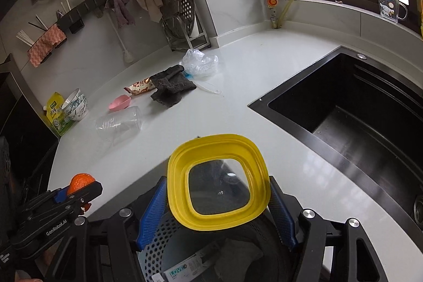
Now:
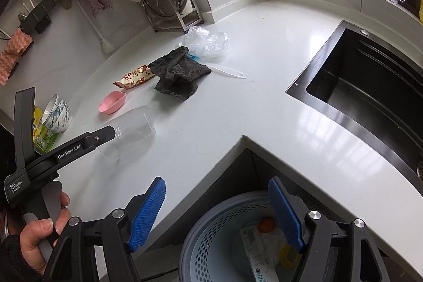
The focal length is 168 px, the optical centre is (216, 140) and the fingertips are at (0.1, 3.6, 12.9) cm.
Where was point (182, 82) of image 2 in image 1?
[170, 93]
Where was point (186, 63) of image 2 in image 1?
[177, 79]
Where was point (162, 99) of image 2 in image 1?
[155, 105]
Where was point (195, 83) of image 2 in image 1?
[180, 95]
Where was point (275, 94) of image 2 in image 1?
[238, 107]
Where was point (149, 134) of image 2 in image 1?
[136, 129]
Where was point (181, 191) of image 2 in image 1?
[139, 171]
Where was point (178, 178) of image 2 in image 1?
[142, 162]
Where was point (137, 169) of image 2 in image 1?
[120, 153]
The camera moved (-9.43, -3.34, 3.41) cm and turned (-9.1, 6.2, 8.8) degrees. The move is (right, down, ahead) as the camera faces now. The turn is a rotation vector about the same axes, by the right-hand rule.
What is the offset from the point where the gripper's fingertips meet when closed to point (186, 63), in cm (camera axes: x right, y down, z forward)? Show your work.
Match in image 1: (177, 79)
Lens distortion: small
Corrected for the turn = (177, 79) rotated by (9.1, -6.2, -8.8) degrees = (141, 53)
Parallax in x = 141 - 186 = -45 px
Pixels from centre = 141 - 216 = -75 px
Depth = (focal length × move right - pixels from centre × move ahead) / parallax = (168 × (-9.43) - (-75) × 3.41) / (-45) = (-1584.24 - (-255.75)) / (-45) = -1328.49 / (-45) = 29.5 cm
Right of the camera ≈ -5.9 cm
Down from the camera ≈ -14.7 cm
From the fingertips = (right, down, depth) - fingertips = (-5.9, -14.7, 29.5) - (0.1, 3.6, 12.9) = (-6.0, -18.3, 16.6) cm
Between the fingers? no
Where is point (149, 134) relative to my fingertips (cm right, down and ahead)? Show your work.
Match in image 1: (136, 129)
Lens distortion: too large to triangulate
Estimated depth ≈ 24.1 cm
Right of the camera ≈ -10.2 cm
Down from the camera ≈ -0.9 cm
From the fingertips = (right, down, depth) - fingertips = (-10.2, -0.9, 24.1) - (0.1, 3.6, 12.9) = (-10.3, -4.5, 11.2) cm
Between the fingers? no
